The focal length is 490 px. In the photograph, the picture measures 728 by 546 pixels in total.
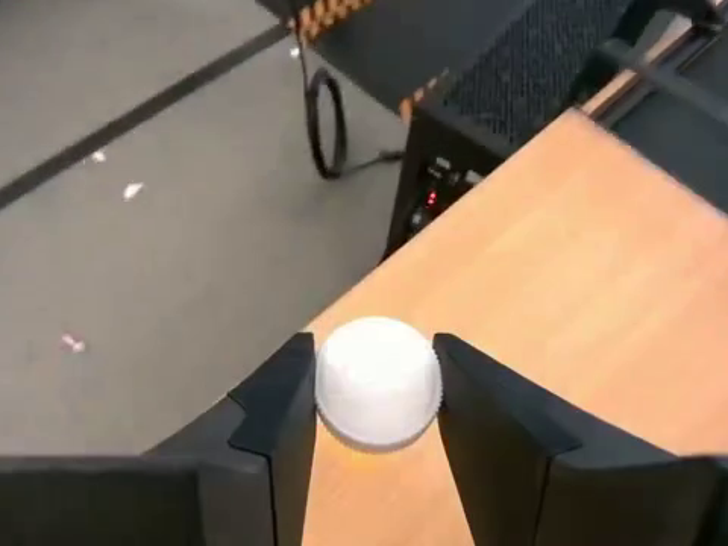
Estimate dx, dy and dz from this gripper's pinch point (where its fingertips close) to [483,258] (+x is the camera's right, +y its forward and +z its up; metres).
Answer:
(0.045, 0.094, 0.026)

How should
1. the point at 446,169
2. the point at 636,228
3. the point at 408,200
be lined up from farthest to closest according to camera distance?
the point at 408,200, the point at 446,169, the point at 636,228

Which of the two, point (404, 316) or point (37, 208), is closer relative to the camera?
point (404, 316)

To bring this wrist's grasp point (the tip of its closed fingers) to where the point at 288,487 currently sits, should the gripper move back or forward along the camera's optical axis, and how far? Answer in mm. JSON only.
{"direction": "back", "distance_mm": 38}

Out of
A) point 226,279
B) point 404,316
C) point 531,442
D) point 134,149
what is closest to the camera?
point 531,442

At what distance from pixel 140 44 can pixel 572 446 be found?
1980 millimetres

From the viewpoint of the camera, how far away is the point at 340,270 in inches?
52.52

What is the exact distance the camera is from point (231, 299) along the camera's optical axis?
4.198 ft

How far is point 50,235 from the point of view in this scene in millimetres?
1331

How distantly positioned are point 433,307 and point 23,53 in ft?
6.710

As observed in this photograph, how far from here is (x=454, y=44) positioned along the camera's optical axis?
1.694m

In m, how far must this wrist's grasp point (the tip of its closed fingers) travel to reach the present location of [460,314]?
0.089

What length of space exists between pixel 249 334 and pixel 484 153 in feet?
2.415

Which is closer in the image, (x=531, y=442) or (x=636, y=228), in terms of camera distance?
(x=531, y=442)

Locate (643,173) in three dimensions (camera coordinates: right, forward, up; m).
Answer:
(0.124, 0.225, 0.044)

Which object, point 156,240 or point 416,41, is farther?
point 416,41

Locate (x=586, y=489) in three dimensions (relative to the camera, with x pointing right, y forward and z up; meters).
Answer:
(0.024, 0.053, -0.023)

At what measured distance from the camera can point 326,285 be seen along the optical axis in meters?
1.313

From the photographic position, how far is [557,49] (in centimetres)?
89.2

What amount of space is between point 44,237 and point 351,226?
2.860 ft

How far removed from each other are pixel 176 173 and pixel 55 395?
69.7 cm

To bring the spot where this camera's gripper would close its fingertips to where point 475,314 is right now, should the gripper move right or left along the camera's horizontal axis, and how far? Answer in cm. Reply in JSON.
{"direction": "right", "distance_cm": 4.0}

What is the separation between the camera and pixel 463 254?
20.4cm

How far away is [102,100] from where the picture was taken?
1.559m

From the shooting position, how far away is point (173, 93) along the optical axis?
1.585m

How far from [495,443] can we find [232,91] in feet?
5.592

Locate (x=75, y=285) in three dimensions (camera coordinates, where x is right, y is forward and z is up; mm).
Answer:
(-782, 1271, -35)
